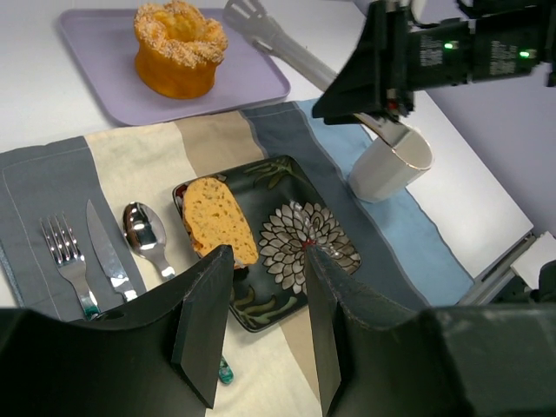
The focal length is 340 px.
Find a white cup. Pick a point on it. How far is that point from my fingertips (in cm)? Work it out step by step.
Where the fingertips would meet: pixel (267, 250), depth ~ 14.9 cm
White cup: pixel (385, 169), depth ~ 46.5 cm
Forward = object depth - fingertip depth = 46.5 - 14.9 = 31.6 cm
Right of the fingertips ~ 14.9 cm
Down from the fingertips ~ -7.6 cm
Distance = sqrt(forward**2 + right**2 + down**2) = sqrt(31.6**2 + 14.9**2 + (-7.6)**2) = 35.8 cm
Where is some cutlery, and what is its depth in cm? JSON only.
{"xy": [68, 258], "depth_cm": 33.0}
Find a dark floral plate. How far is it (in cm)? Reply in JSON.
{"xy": [288, 216], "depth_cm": 45.6}
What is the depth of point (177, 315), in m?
0.074
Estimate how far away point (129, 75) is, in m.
0.471
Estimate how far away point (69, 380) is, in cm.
4.2
